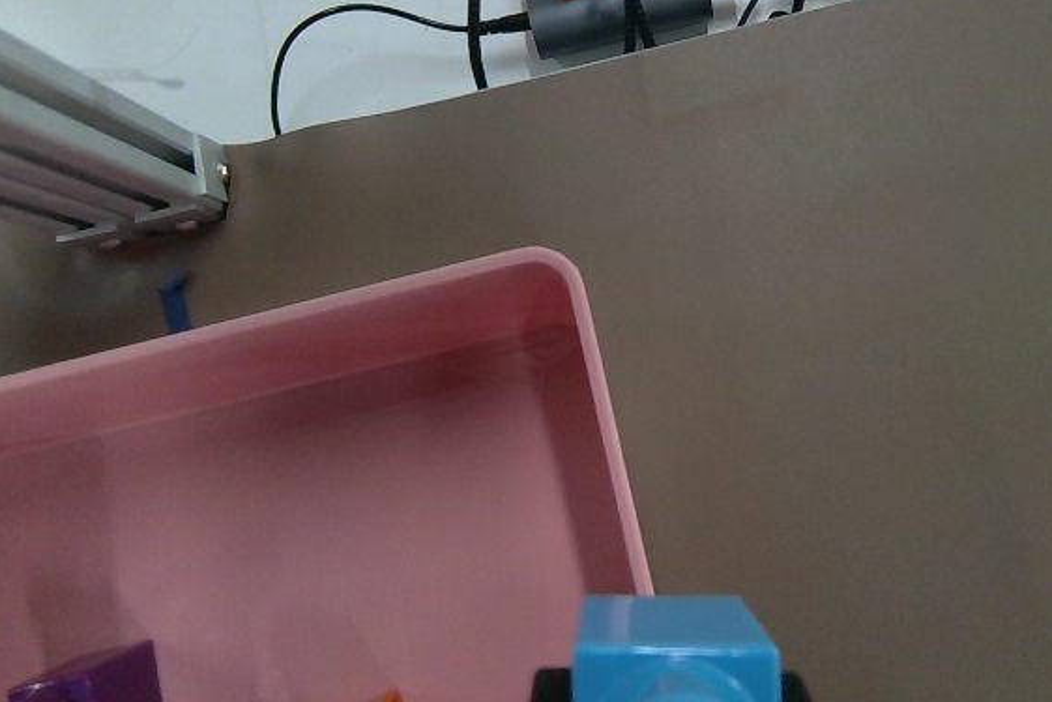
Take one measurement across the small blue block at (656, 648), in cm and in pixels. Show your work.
Real size ≈ 2.9 cm
Edge pixels: (575, 648), (775, 648)
Size in the image = 775 − 575 = 200 px
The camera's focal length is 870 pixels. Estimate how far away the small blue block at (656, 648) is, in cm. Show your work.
Distance from the camera = focal length × real size / size in the image = 870 × 2.9 / 200 = 12.6 cm
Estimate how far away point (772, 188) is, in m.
0.345
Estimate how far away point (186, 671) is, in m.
0.334
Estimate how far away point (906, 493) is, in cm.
32.0
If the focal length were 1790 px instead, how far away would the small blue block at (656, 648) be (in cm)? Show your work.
Distance from the camera = focal length × real size / size in the image = 1790 × 2.9 / 200 = 26.0 cm
